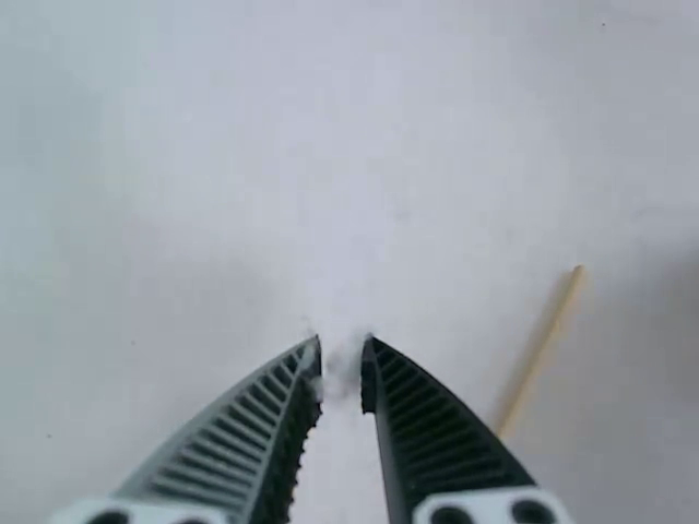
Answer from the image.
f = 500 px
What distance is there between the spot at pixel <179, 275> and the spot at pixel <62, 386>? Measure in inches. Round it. Estimated: 2 in.
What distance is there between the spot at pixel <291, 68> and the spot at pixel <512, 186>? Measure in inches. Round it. Estimated: 4 in.
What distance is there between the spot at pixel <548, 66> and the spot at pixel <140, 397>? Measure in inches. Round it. Estimated: 8 in.
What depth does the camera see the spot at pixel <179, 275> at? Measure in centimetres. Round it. Depth: 18 cm.
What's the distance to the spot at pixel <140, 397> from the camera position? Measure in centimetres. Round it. 17 cm from the camera.
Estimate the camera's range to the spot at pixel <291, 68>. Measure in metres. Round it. The depth is 0.20 m.
